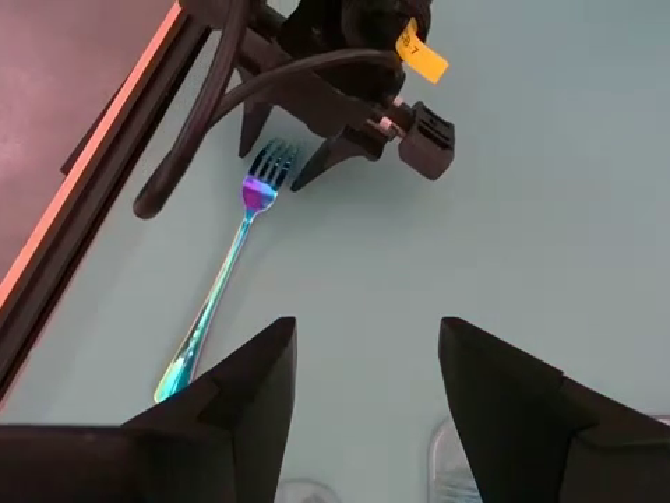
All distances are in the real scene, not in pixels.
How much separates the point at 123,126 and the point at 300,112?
5.96 inches

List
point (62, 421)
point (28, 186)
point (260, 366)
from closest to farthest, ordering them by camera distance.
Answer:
point (260, 366), point (62, 421), point (28, 186)

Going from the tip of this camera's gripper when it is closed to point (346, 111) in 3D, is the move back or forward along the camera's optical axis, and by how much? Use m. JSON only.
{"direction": "forward", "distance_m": 0.120}

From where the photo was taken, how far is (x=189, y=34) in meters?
0.340

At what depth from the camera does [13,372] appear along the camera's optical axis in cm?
27.6

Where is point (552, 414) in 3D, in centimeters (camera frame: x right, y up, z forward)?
(3.0, -2.3, 6.3)

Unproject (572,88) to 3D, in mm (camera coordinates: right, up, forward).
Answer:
(205, 140, 393)

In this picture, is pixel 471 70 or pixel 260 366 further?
pixel 471 70

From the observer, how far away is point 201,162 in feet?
1.078

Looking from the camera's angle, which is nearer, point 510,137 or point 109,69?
point 510,137

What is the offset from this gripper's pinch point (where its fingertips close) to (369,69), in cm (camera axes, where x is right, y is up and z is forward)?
(0.9, 10.7, 10.6)

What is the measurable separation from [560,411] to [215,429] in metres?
0.047

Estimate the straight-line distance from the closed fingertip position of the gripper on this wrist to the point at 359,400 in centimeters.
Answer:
21.4

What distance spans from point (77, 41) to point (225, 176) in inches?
50.75

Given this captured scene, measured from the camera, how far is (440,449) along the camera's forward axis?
308 mm

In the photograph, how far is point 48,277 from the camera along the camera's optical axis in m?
0.284

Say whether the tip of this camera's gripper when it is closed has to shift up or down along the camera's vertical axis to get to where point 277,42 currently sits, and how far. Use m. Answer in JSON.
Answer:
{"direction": "up", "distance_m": 0.131}

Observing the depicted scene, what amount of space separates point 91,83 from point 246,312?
125.5cm

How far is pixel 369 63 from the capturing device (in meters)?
0.212

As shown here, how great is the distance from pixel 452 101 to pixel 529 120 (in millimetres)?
67

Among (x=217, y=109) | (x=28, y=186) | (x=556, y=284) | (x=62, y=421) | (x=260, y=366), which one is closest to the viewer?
(x=260, y=366)

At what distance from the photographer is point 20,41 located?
1.257 metres

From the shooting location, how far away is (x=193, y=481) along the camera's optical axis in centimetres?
4.5

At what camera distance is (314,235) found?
0.330 meters

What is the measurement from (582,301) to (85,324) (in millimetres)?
359

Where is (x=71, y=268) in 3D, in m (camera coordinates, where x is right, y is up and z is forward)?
(-0.176, -0.012, 0.297)

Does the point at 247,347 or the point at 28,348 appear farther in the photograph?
the point at 28,348
